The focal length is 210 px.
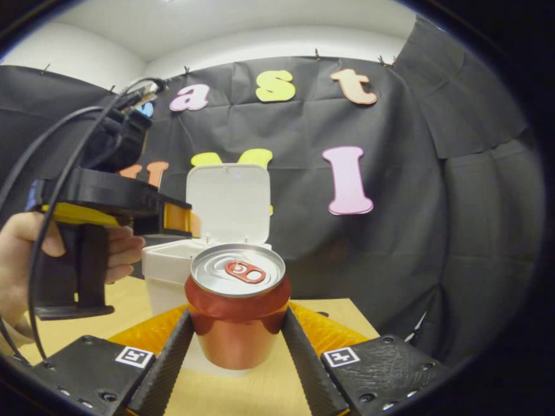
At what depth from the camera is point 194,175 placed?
43.3cm

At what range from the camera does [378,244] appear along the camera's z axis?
0.689m

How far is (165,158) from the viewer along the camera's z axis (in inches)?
33.06

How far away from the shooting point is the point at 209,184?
43.4 centimetres

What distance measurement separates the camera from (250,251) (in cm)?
12.6

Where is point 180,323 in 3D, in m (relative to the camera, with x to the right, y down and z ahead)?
(-0.055, 0.079, 0.093)

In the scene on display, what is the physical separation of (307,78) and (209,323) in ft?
3.653

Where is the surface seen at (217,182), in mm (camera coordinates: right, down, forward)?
(-131, -65, 433)

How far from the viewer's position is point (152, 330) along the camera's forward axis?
0.255ft

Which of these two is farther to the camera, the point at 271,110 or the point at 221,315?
the point at 271,110

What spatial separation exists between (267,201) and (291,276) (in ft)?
1.418

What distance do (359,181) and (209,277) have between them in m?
0.717

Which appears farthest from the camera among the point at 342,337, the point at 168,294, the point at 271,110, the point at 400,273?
the point at 271,110

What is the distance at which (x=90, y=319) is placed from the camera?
11.88 inches

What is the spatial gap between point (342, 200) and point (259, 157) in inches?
14.54

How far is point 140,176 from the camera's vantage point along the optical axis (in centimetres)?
82.8

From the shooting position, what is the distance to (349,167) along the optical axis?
0.726m

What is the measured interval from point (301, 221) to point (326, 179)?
0.649ft

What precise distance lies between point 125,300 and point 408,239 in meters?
1.090

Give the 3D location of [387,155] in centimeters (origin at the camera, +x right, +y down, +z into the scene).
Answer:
(44.8, -23.6, 70.4)

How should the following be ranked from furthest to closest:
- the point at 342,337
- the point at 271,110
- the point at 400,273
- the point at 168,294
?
the point at 271,110 > the point at 400,273 > the point at 168,294 > the point at 342,337

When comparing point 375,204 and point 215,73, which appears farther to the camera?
point 215,73

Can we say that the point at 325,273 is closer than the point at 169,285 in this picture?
No
